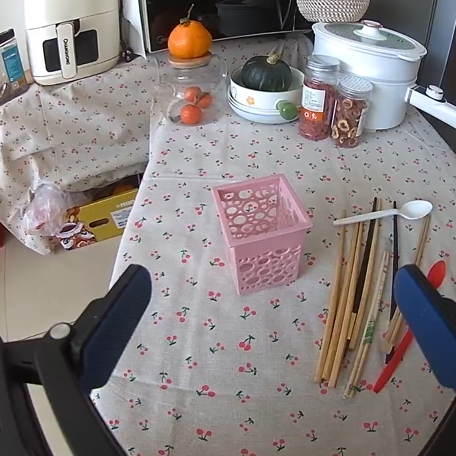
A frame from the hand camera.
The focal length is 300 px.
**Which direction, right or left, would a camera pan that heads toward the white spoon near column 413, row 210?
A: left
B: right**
B

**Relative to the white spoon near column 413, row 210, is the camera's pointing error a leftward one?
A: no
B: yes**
B

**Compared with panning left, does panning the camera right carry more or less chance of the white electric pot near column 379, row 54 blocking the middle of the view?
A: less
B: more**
B

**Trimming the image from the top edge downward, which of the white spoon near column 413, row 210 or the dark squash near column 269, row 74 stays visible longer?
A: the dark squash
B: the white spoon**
B

